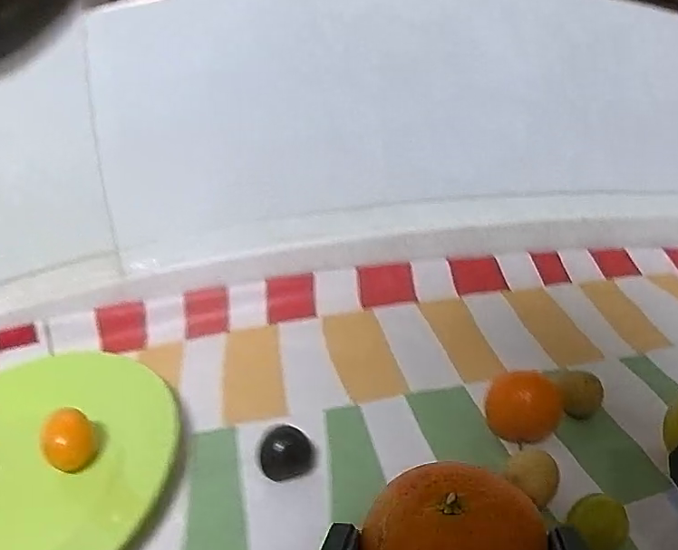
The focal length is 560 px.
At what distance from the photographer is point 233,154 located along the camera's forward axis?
40.7 centimetres

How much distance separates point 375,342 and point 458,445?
115mm

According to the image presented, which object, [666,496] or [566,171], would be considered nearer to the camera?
[666,496]

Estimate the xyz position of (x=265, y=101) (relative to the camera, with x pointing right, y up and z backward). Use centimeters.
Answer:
(-5.7, 12.8, -39.5)

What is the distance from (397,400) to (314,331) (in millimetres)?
101

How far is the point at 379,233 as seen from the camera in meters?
0.44

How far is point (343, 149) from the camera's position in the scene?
0.42m

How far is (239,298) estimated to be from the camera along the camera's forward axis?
0.42 meters

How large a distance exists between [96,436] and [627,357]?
1.130 ft

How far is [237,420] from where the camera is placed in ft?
1.02

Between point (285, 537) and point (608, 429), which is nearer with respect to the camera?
point (285, 537)

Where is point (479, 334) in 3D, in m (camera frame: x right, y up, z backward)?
(0.096, -0.040, -0.372)

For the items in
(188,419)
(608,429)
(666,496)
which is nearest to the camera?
(666,496)

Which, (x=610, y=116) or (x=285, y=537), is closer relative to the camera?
(x=285, y=537)

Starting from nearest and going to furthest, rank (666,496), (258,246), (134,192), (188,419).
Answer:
(666,496)
(188,419)
(134,192)
(258,246)

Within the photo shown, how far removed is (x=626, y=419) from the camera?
279mm

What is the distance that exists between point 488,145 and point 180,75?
0.24m

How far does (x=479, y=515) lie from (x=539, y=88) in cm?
40.7

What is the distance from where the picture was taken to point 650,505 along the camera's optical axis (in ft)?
0.72

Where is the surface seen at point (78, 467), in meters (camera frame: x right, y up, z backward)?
(-0.149, -0.096, -0.273)

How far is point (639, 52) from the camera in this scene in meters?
0.42

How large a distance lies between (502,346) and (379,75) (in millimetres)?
219

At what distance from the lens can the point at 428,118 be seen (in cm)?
42.2
